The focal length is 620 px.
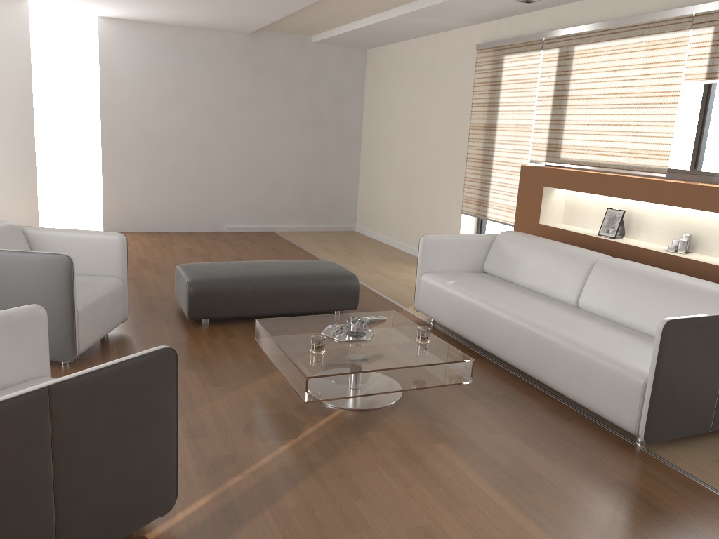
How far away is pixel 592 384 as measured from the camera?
3157 millimetres

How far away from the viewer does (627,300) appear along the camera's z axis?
3682mm

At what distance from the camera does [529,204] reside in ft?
17.6

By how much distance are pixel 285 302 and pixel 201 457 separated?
76.9 inches

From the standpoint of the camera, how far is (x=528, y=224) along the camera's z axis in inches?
213

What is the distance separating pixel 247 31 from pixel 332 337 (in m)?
5.48

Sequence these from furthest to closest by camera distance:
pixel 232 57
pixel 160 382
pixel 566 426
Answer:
pixel 232 57
pixel 566 426
pixel 160 382

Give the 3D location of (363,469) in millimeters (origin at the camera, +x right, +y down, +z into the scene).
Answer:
(16, 845, 2623)

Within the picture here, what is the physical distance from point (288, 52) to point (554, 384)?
615 centimetres

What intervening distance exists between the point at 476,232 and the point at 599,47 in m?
2.39

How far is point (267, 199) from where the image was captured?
842 cm

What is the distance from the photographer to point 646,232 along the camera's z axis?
458 cm

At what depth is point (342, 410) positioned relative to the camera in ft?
10.4

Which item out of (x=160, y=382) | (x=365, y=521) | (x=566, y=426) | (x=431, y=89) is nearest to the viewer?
(x=160, y=382)

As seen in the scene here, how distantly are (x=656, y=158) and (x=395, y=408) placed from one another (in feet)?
8.51

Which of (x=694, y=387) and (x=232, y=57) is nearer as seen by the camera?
(x=694, y=387)

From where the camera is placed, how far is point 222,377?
3482mm

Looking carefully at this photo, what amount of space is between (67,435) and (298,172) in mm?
6983

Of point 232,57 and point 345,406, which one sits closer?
point 345,406

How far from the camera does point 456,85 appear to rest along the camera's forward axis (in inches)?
258

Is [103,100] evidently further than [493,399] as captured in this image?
Yes

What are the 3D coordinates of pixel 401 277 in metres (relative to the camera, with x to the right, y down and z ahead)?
(0.42, 0.08, 6.24)

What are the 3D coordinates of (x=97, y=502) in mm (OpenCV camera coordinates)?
(-795, 707, 1891)
